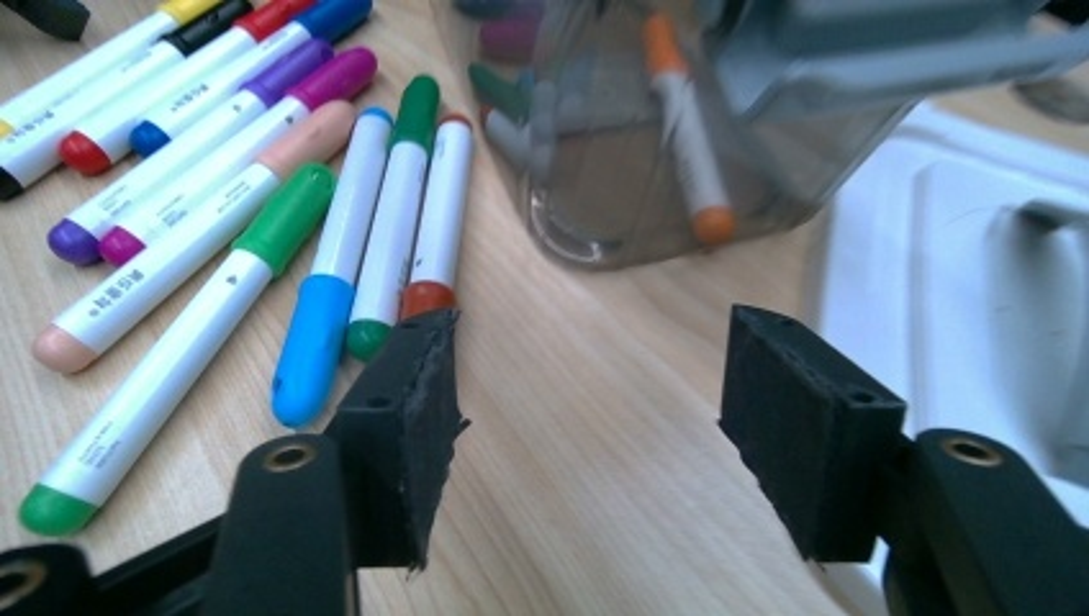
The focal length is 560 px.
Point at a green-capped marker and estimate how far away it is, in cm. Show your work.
Location: (386, 260)
Edges: (375, 213), (416, 222)
Span in the image = √((416 - 375)² + (222 - 213)²) = 42 px
True span ≈ 1.4 cm
Distance = focal length · true span / span in the image = 560 · 1.4 / 42 = 18.7 cm
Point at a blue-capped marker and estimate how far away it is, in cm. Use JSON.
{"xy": [304, 376], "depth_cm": 15.9}
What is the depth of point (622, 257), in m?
0.202
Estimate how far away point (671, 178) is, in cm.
16.7
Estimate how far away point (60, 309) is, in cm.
17.8
